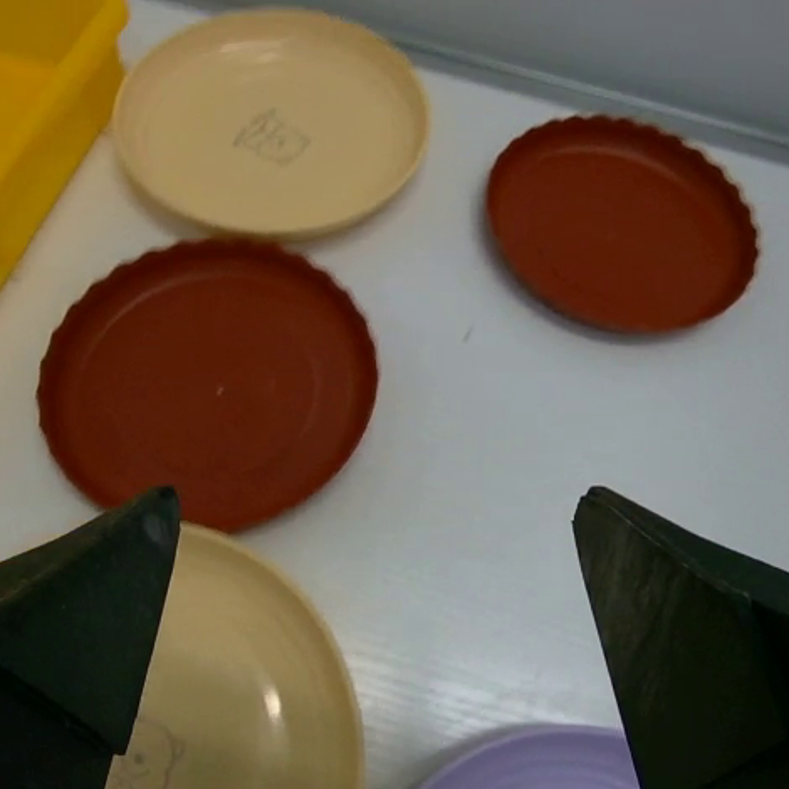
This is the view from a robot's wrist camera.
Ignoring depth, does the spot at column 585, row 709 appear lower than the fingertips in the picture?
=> Yes.
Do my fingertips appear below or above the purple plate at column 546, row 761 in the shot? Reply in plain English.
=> In the shot, the fingertips are above the purple plate at column 546, row 761.
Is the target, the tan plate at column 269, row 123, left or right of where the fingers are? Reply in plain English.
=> Pretty sure it's left.
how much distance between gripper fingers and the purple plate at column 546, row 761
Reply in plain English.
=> Looks like 19.4 centimeters.
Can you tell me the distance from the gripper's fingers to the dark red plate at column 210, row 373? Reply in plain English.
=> About 23.3 centimeters.
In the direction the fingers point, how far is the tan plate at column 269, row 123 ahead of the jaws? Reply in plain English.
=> 35.3 centimeters from the fingertips.
